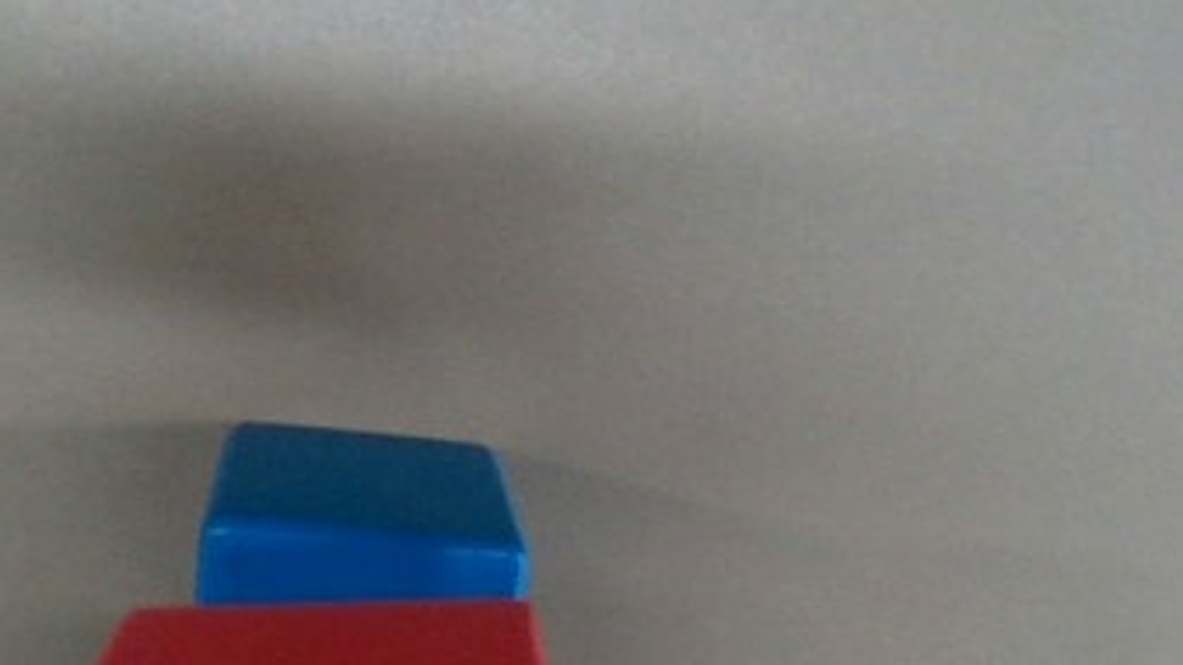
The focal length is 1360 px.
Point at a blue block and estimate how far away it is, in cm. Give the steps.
Position in the image: (320, 512)
Opposite edges: (208, 514), (512, 514)
Size in pixels = 512 - 208 = 304 px
Actual size ~ 4.9 cm
Depth = focal length * actual size / size in pixels = 1360 * 4.9 / 304 = 21.9 cm
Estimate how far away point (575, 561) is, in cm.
25.7
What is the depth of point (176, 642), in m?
0.159
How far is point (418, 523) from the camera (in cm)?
21.2
